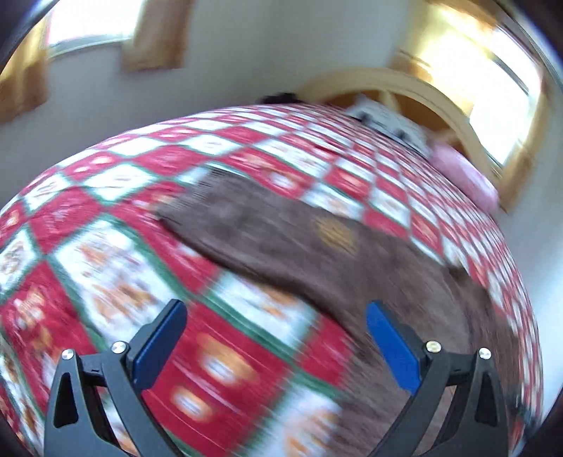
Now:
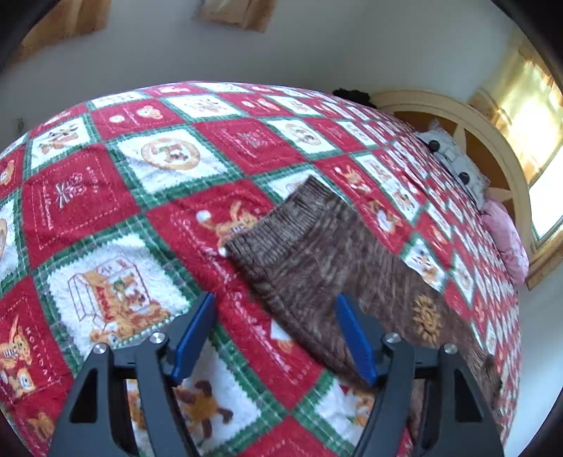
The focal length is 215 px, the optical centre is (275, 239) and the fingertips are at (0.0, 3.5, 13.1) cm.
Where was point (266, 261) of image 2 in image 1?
[179, 215]
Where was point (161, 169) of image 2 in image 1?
[113, 187]
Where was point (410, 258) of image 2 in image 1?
[311, 199]
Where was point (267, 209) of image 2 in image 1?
[180, 191]
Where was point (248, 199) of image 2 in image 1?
[167, 189]
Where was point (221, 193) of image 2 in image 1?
[150, 190]
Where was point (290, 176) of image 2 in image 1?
[197, 171]
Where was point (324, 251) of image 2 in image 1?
[218, 204]
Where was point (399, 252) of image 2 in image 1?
[297, 196]
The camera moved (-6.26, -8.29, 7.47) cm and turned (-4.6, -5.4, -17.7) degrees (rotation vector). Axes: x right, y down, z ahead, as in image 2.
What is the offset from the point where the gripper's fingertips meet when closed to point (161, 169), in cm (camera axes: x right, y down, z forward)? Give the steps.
Match in image 1: (113, 187)
Lens distortion: too large to triangulate
Estimated depth ≈ 14.4 cm
Right of the camera ≈ -8.8 cm
Down from the camera ≈ -5.4 cm
From the fingertips = (right, down, depth) − fingertips = (-8.8, -5.4, 14.4) − (0.0, 3.5, 13.1) = (-8.8, -8.9, 1.3) cm
Would the fingertips close on that exact spot? no
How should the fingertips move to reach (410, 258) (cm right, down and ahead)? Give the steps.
Match in image 1: (311, 199)
Lens distortion: too large to triangulate
Estimated depth ≈ 22.3 cm
Right of the camera ≈ 16.4 cm
Down from the camera ≈ 2.4 cm
From the fingertips = (right, down, depth) − fingertips = (16.4, 2.4, 22.3) − (0.0, 3.5, 13.1) = (16.4, -1.1, 9.2) cm
Would the fingertips close on that exact spot? no
